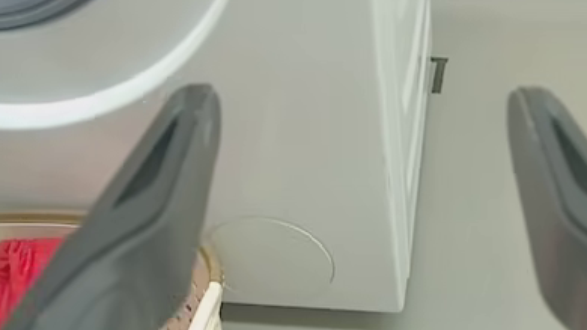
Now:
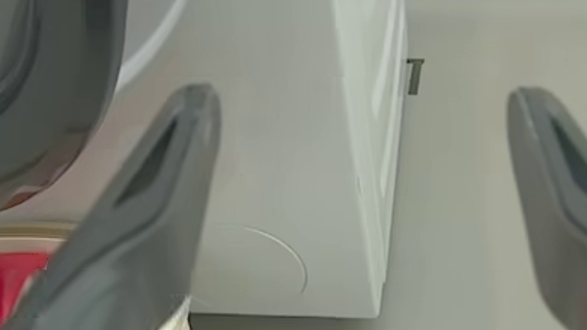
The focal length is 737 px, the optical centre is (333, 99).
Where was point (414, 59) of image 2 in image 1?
[438, 58]
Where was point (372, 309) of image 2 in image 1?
[397, 304]
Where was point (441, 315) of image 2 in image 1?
[463, 312]
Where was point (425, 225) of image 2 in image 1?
[447, 222]
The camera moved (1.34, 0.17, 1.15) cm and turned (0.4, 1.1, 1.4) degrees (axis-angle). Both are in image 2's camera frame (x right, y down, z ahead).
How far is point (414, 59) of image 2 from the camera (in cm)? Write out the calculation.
Match in image 1: (438, 58)
Lens distortion: small
Without the rotation = (438, 58) rotated by (-0.4, -1.1, -1.4) degrees = (423, 61)
Shift in x = 423 - 414 = 9 px, too small to triangulate
Depth: about 100.8 cm
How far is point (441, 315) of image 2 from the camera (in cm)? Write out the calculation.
Match in image 1: (463, 312)
Lens distortion: small
Without the rotation = (463, 312) rotated by (-0.4, -1.1, -1.4) degrees = (454, 314)
Shift in x = 454 - 441 = 13 px
Pixels from centre = 454 - 333 = 121 px
Depth = (focal length * move right - pixels from centre * move ahead) / shift = (737 * 1.34 - 121 * 1.15) / 13 = (987.58 - 139.15) / 13 = 848.43 / 13 = 65.3 cm
